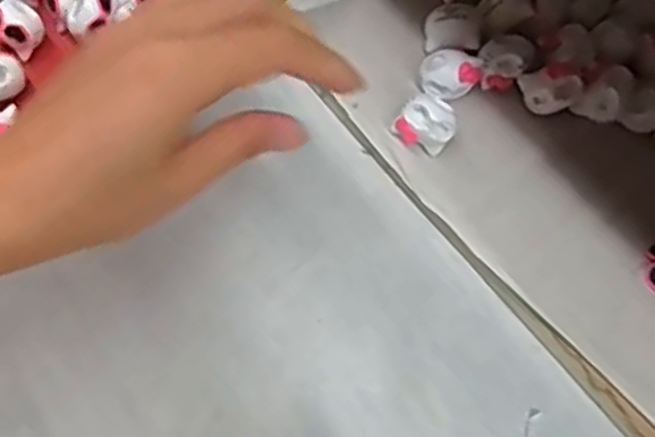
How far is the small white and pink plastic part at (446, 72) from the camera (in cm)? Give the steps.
Edge pixels: (419, 75), (480, 75)
Real span ≈ 2.8 cm
Span in pixels = 480 - 419 = 61 px
Focal length ≈ 760 px
Depth = focal length · real span / span in pixels = 760 · 2.8 / 61 = 34.9 cm
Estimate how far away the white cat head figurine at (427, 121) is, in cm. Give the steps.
Edge pixels: (442, 99), (408, 147)
Real span ≈ 2.6 cm
Span in pixels = √((442 - 408)² + (147 - 99)²) = 59 px
Depth = focal length · real span / span in pixels = 760 · 2.6 / 59 = 33.5 cm
